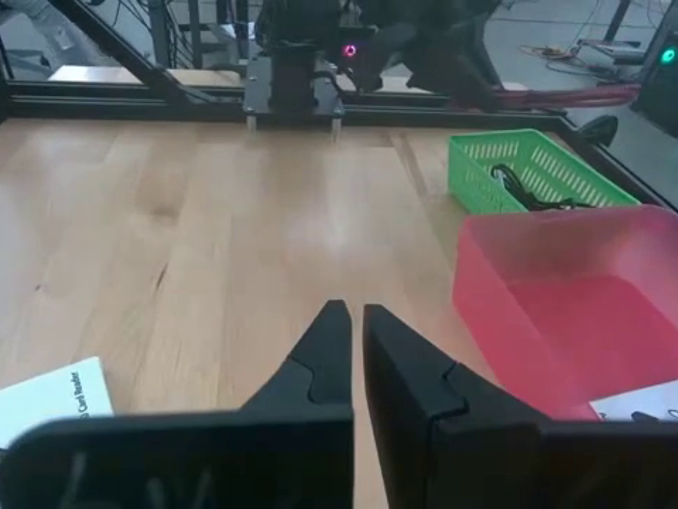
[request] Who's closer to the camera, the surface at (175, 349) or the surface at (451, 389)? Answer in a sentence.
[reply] When the surface at (175, 349) and the surface at (451, 389) are compared by distance to the camera, the closer is the surface at (451, 389).
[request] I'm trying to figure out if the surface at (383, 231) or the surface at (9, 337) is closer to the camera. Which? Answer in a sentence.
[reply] Looking at the surface at (383, 231) and the surface at (9, 337), the camera sits closer to the surface at (9, 337).
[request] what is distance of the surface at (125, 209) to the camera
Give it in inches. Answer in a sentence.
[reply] The surface at (125, 209) sits 16.3 inches from the camera.
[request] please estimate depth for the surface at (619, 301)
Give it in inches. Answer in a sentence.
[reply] Measured from the camera, the surface at (619, 301) is 15.0 inches away.
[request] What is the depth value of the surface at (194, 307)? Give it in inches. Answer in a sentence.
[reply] The depth of the surface at (194, 307) is 13.1 inches.
